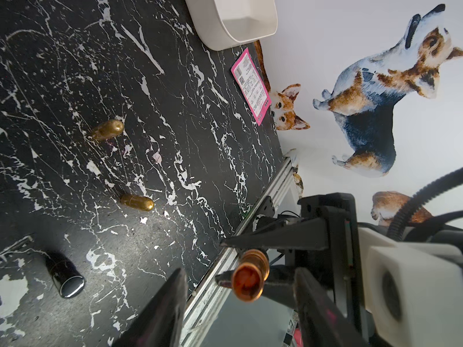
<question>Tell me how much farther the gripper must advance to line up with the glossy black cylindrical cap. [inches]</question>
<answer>2.4</answer>
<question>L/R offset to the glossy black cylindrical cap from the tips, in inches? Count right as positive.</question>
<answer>-6.7</answer>
